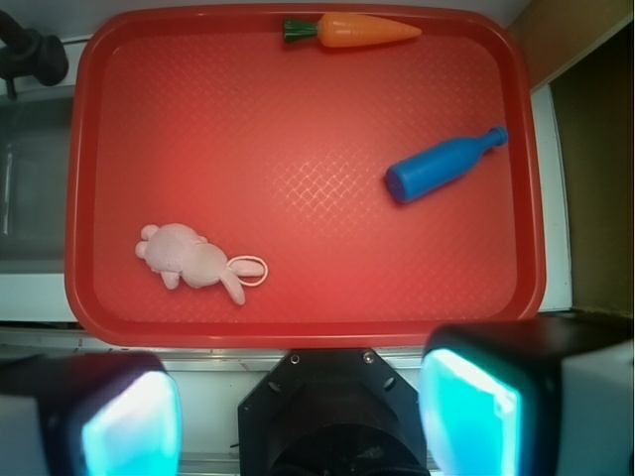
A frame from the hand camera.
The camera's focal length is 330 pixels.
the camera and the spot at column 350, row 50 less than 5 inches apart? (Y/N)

N.

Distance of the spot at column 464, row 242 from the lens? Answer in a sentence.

Seen from the camera, the spot at column 464, row 242 lies at a depth of 11.3 inches.

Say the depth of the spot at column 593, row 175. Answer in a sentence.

The spot at column 593, row 175 sits 10.5 inches from the camera.

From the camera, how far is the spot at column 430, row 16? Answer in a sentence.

Measured from the camera, the spot at column 430, row 16 is 11.4 inches away.

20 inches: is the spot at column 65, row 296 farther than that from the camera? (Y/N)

N.

